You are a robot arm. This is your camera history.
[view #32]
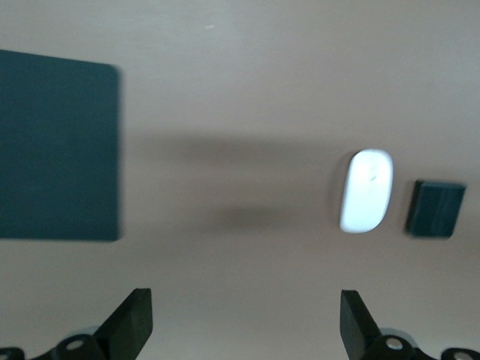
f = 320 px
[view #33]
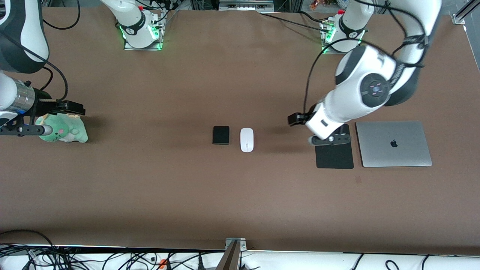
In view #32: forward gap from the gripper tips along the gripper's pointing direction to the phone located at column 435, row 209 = 29 cm.
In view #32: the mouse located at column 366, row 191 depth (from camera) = 42 cm.
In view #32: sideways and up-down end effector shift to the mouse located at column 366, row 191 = Right 14 cm, up 2 cm.
